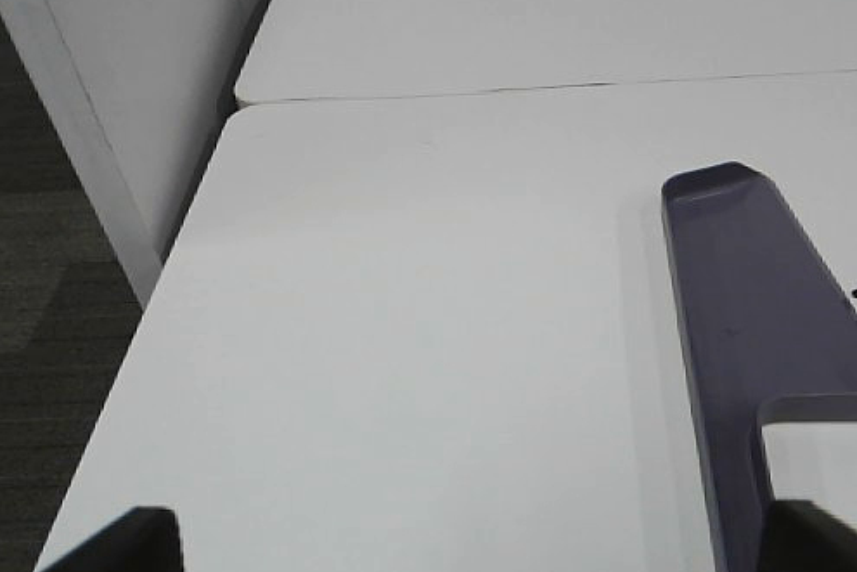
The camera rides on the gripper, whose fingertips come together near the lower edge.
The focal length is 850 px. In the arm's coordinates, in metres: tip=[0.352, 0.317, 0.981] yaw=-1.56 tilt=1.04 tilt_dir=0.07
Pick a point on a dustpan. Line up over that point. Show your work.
Dustpan: pixel (766, 331)
Going straight down, the gripper lands: below the image
Gap right in the image ≈ 0.153 m
Gap up in the image ≈ 0.255 m
Image right, in the arm's axes = (cos(yaw), sin(yaw)) = (cos(-1.56), sin(-1.56)) = (0.011, -1.000)
Image up, in the arm's axes = (-sin(yaw), cos(yaw)) = (1.000, 0.011)
Move = gap right · image right + gap up · image up = 0.153 · (0.011, -1.000) + 0.255 · (1.000, 0.011) = (0.257, -0.150) m
Goal = tip + move = (0.352, 0.317) + (0.257, -0.150) = (0.609, 0.167) m
Distance to move = √(0.257² + (-0.150)²) = 0.298 m
Lined up already (within 0.02 m)? 0.298 ≥ 0.02, so no
